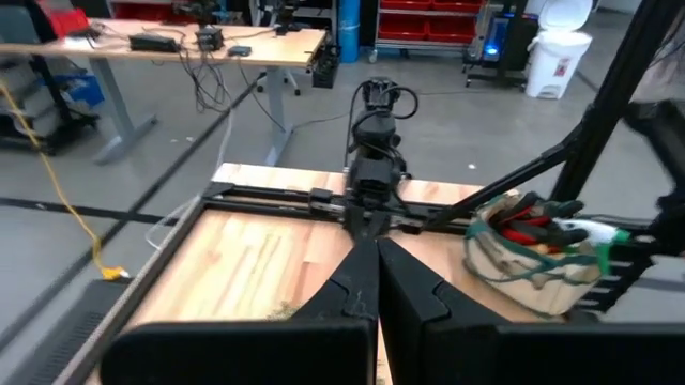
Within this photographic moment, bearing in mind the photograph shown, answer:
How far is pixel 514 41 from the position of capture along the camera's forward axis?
3.623m

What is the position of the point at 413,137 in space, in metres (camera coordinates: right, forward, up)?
(0.563, 2.859, 0.480)

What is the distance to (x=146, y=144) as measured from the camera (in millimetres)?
2692

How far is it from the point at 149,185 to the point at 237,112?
44.22 inches

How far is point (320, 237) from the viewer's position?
71.8 centimetres

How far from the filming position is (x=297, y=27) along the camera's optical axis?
2.469 metres

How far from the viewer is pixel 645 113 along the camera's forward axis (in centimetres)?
78.0

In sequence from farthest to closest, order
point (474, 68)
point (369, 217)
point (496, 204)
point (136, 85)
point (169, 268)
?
point (474, 68)
point (136, 85)
point (169, 268)
point (496, 204)
point (369, 217)

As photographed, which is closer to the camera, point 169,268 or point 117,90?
point 169,268

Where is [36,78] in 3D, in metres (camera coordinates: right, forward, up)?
(-2.101, 2.335, 0.798)

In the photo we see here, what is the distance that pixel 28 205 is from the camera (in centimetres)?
205.9

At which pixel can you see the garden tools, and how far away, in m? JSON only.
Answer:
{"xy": [527, 222], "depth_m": 0.541}

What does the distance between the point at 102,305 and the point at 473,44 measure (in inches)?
179.94

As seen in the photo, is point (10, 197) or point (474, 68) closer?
point (10, 197)

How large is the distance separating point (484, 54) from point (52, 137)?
431.4cm

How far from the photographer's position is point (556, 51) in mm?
3291

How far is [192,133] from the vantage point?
2.847m

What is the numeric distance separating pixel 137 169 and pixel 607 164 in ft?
11.352
